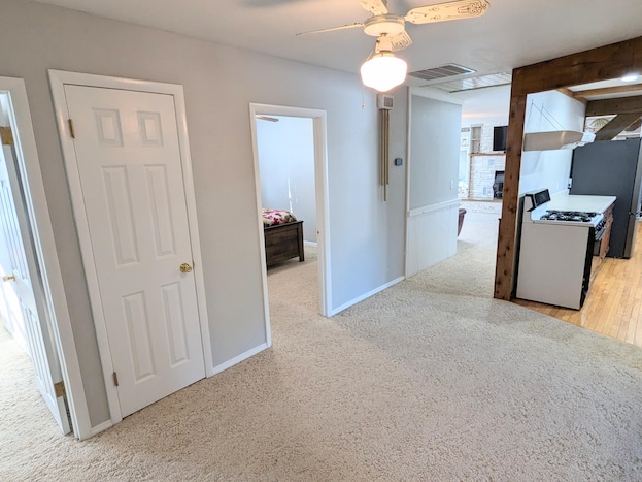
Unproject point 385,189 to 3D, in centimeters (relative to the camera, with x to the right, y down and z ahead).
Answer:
(77, -61, 416)

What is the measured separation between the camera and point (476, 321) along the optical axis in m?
3.53

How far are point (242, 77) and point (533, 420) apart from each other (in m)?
3.05

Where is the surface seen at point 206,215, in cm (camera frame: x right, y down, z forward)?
(-83, -19, 258)

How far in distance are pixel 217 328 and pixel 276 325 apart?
91cm

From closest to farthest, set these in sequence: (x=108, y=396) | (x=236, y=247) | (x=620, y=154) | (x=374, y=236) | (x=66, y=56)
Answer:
(x=66, y=56), (x=108, y=396), (x=236, y=247), (x=374, y=236), (x=620, y=154)

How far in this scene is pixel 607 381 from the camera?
8.36 feet

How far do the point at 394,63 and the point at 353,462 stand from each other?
206 cm

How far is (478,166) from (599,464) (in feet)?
36.3

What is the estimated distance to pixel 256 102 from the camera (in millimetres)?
2752

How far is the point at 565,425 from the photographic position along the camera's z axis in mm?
2153

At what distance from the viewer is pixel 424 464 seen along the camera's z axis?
1910mm

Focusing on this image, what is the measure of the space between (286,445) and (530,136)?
366 centimetres

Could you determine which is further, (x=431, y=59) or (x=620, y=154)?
(x=620, y=154)

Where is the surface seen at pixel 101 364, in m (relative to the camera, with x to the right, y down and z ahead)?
(-1.36, 0.76, 2.20)

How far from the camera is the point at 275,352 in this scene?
3.09 meters

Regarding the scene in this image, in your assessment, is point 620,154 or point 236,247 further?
point 620,154

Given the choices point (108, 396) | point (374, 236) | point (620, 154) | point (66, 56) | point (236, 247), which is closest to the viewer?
point (66, 56)

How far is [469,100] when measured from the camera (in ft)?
19.9

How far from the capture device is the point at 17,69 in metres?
1.75

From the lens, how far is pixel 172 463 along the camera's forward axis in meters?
1.97

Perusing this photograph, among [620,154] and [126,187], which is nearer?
[126,187]

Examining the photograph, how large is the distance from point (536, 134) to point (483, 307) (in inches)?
74.2
